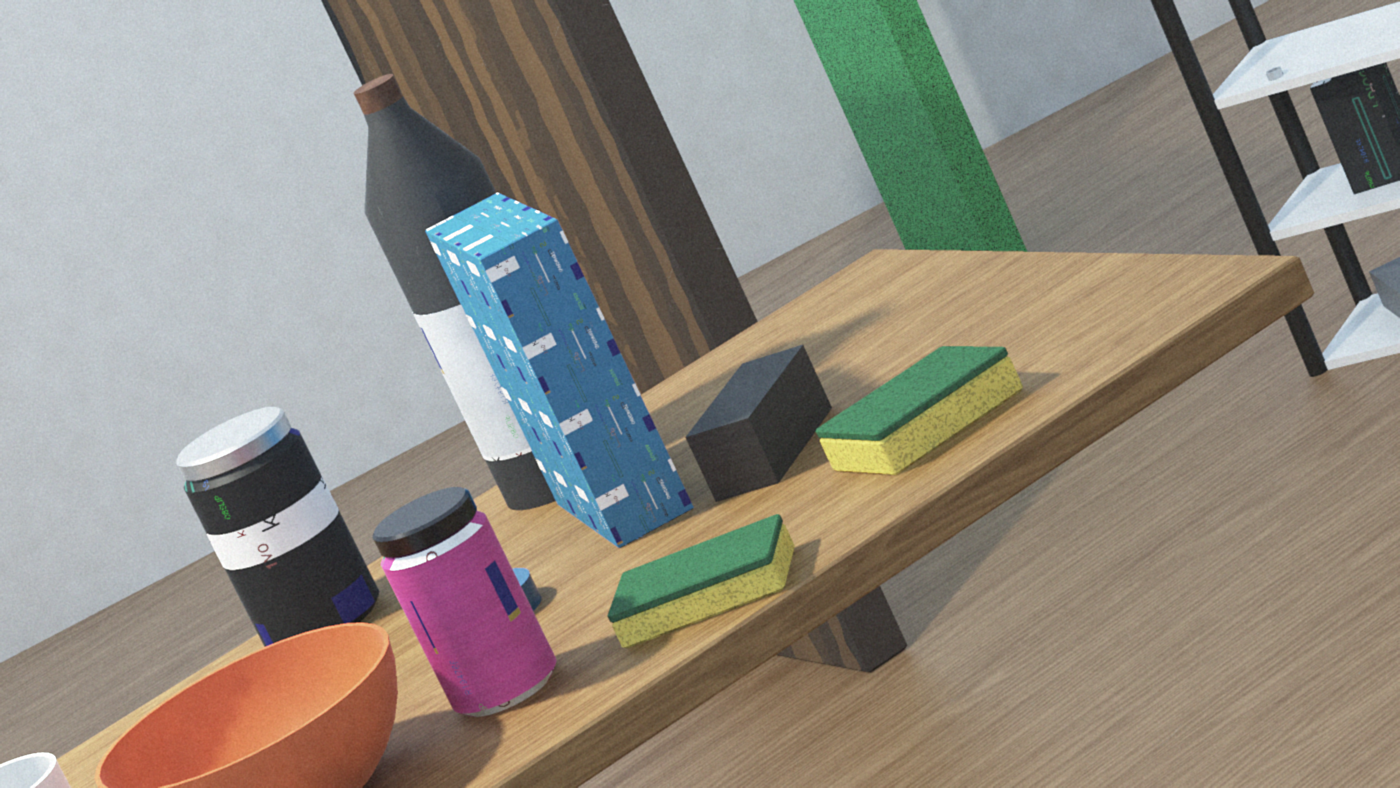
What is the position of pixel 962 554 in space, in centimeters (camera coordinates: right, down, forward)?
(27.6, 16.9, 433.6)

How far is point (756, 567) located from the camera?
247.1cm

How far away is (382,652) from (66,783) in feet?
0.66

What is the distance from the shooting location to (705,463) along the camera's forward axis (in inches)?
105.65

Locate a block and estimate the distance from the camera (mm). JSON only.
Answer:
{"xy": [759, 423], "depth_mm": 2671}

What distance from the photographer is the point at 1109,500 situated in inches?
169.05

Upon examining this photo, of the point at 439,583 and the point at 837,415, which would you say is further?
the point at 837,415

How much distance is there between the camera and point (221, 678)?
2555mm

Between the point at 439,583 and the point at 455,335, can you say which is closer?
the point at 439,583

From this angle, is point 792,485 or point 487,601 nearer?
point 487,601

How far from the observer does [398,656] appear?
2.68m

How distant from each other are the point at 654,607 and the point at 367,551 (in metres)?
2.85

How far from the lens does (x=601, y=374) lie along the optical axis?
266.8 centimetres

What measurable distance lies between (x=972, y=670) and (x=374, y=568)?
1240 millimetres

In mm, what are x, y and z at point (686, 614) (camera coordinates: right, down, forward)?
(-8, 133, 2487)

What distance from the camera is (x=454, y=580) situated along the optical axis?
2.47 meters

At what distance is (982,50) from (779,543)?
3.38 meters

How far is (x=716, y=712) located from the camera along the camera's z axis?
4219mm

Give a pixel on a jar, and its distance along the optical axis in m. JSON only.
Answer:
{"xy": [464, 602], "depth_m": 2.470}
